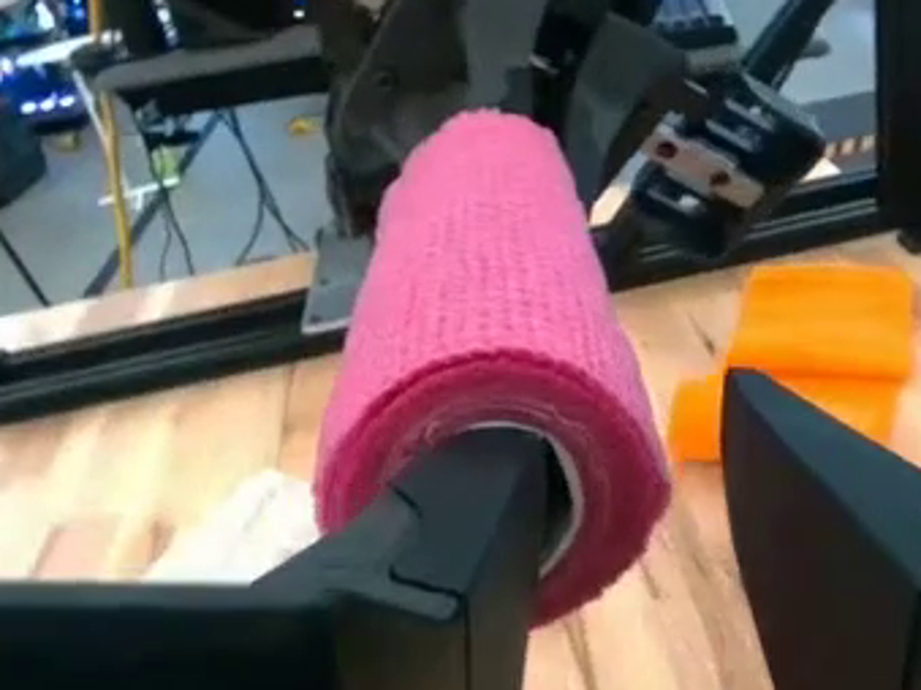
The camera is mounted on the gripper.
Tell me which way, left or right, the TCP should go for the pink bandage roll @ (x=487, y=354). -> left
